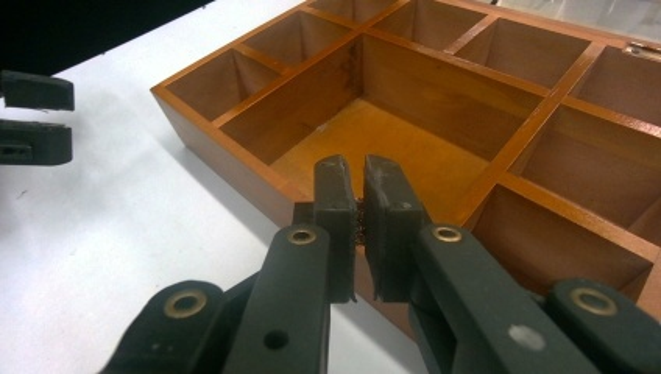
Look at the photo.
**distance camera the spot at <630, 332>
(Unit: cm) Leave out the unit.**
5.0

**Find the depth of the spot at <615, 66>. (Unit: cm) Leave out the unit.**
19.4

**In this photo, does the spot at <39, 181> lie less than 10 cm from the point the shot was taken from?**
no

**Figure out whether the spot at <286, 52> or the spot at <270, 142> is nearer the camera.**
spot at <270, 142>

